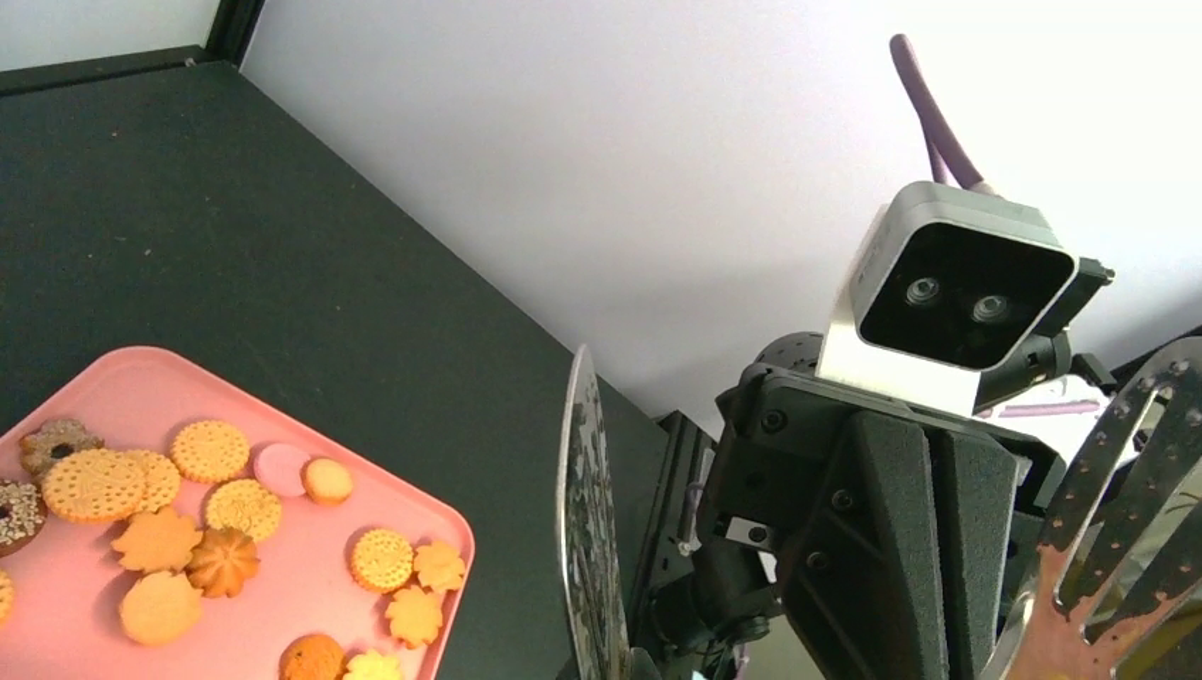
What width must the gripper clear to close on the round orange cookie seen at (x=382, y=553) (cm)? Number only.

4.4

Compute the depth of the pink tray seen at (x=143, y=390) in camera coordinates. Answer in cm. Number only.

43.0

